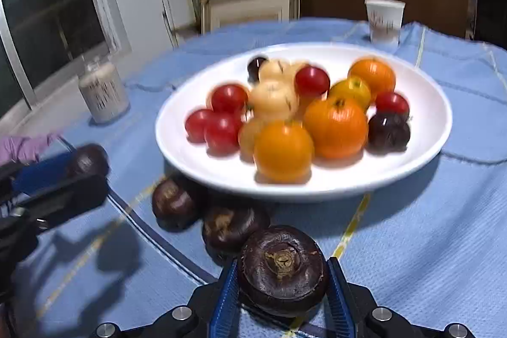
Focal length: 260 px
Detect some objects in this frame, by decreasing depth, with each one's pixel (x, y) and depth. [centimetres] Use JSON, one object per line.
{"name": "pale yellow fruit", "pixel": [273, 69], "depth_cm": 24.4}
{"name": "pale yellow fruit", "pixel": [289, 74], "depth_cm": 22.2}
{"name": "red cherry tomato", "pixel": [195, 124], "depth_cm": 20.3}
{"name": "pale yellow fruit", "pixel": [269, 100], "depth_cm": 20.1}
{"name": "red cherry tomato", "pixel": [228, 97], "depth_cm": 19.8}
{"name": "red cherry tomato", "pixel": [310, 80], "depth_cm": 19.4}
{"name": "red cherry tomato", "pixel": [390, 102], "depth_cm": 18.8}
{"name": "red cherry tomato", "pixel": [221, 131], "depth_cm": 18.8}
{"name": "pale yellow fruit", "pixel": [247, 135], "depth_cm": 18.2}
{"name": "white plate", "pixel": [431, 121], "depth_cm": 18.0}

